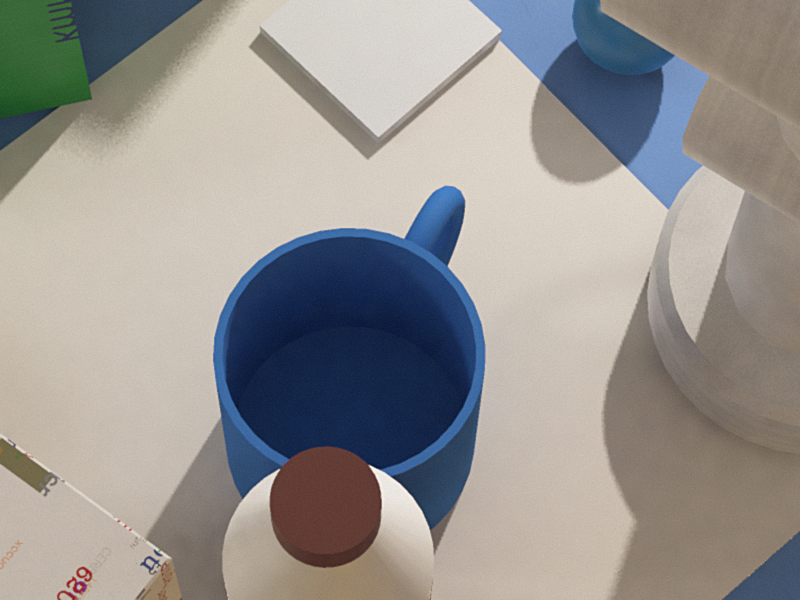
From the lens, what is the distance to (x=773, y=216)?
78.1 cm

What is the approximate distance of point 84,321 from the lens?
0.887m

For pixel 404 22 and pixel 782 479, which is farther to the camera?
pixel 404 22

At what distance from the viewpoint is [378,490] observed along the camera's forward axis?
67.5cm

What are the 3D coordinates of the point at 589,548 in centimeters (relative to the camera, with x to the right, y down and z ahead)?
(6.4, 8.4, 85.8)

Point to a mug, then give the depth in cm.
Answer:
[357, 356], 87.9 cm

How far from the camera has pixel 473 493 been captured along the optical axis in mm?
865

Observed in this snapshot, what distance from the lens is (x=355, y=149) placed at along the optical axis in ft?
2.996

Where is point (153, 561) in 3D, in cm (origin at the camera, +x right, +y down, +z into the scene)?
(-6.2, 6.6, 64.1)

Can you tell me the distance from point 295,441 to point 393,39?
0.158 meters

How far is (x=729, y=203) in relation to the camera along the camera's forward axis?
34.21 inches

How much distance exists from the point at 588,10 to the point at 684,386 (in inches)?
5.50

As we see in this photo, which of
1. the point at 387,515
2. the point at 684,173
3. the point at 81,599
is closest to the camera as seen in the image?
the point at 81,599

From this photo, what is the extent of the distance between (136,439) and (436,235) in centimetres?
13.2

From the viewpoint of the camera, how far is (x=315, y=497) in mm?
674

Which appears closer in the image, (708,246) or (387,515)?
(387,515)

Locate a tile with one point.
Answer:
(380, 51)

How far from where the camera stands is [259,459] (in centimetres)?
79.1

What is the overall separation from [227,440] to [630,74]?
20.8 cm
